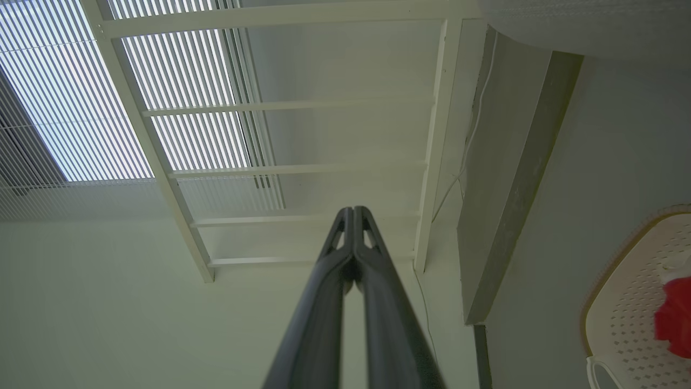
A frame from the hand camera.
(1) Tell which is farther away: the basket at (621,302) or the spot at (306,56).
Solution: the spot at (306,56)
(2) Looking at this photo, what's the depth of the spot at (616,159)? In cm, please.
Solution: ~46.8 cm
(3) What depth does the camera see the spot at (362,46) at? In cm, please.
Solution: ~86.2 cm
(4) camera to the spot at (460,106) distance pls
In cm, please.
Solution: ~89.4 cm
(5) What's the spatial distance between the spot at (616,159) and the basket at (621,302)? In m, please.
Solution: ~0.265 m
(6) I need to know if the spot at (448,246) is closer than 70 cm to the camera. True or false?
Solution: false
